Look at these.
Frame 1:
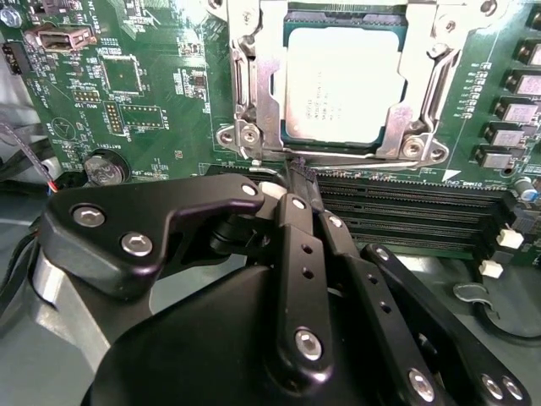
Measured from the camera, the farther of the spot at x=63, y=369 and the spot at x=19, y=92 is the spot at x=19, y=92.
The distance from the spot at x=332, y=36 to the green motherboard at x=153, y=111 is 8.5 cm.
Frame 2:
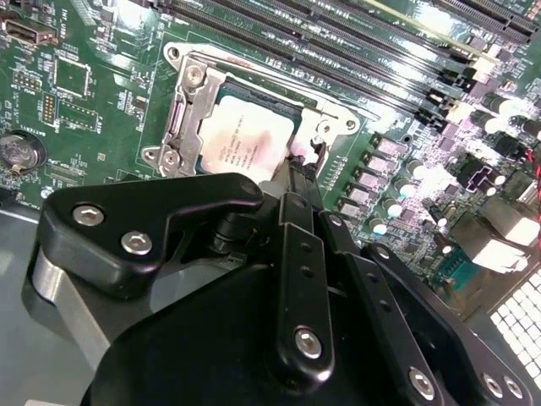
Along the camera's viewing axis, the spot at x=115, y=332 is 6.4 cm out.
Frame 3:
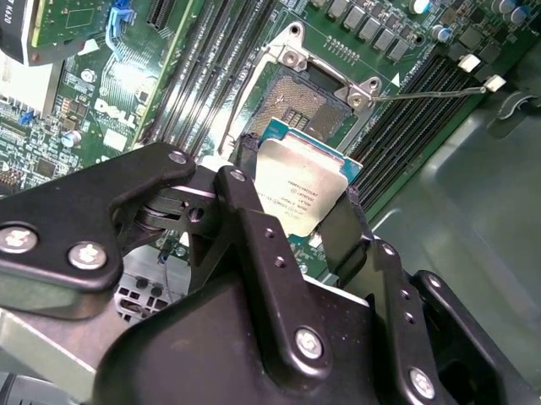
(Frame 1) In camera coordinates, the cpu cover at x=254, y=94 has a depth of 13.4 cm.
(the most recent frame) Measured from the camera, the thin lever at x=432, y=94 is 19.6 cm away.
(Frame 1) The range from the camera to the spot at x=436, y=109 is 12.8 cm.
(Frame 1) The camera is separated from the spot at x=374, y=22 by 11.4 cm.
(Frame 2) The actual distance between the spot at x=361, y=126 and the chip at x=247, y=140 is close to 6.0 cm.
